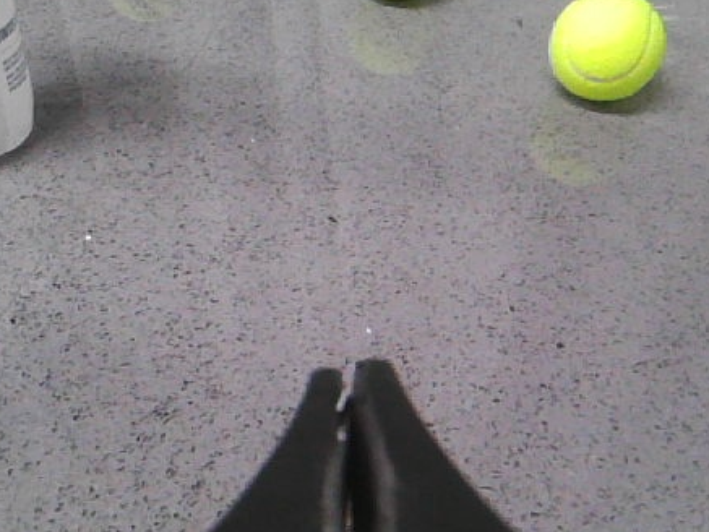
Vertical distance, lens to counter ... 26.0 cm.
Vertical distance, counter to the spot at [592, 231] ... 0.0 cm.
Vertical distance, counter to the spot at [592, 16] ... 5.4 cm.
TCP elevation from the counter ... 16.2 cm.
